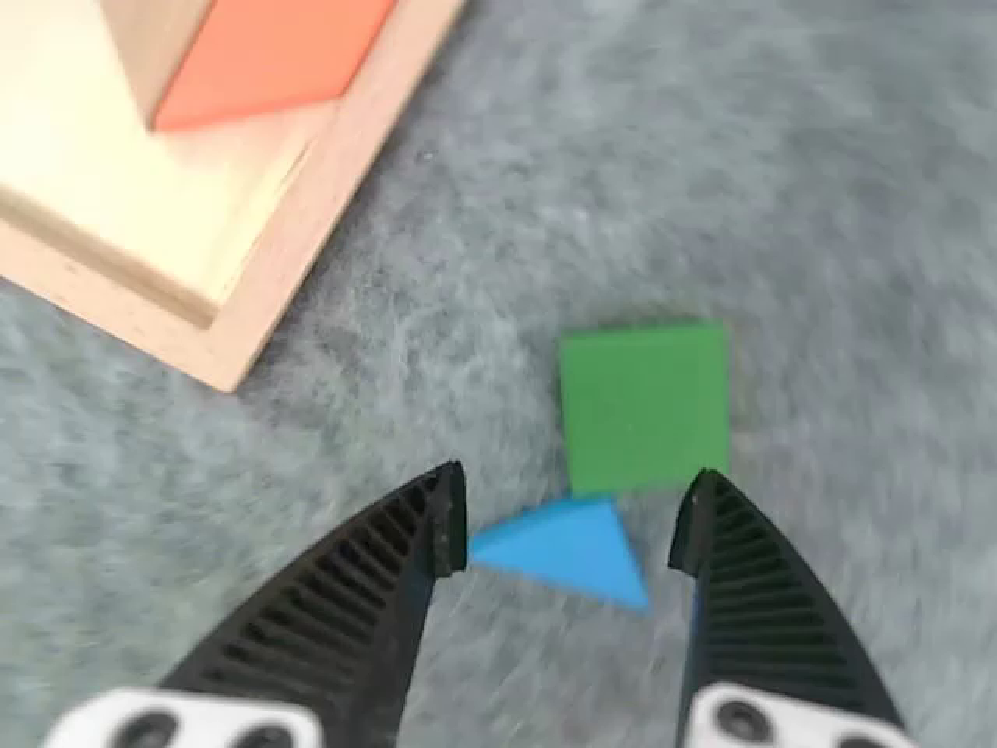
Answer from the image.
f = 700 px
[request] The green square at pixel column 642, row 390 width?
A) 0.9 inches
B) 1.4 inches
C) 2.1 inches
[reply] B)
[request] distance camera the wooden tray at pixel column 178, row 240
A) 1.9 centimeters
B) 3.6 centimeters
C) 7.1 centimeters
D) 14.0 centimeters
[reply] D)
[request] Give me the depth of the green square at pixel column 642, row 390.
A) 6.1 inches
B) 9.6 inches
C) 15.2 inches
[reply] A)
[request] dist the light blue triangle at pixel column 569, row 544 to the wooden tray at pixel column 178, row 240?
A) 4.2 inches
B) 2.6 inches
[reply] A)
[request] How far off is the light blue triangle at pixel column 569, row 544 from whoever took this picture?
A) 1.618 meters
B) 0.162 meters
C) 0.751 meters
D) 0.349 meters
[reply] B)
